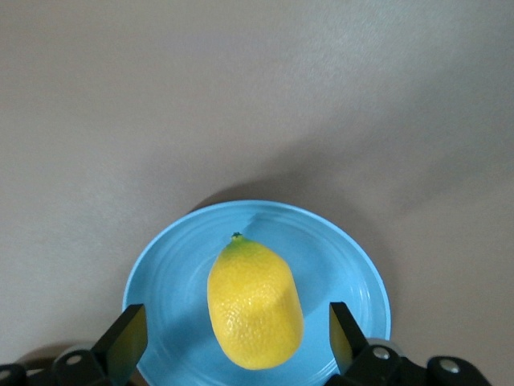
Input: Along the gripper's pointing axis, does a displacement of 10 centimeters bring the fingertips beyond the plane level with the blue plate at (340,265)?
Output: Yep
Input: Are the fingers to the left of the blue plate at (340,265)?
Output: Yep
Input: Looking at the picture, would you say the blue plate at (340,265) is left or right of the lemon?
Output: Right
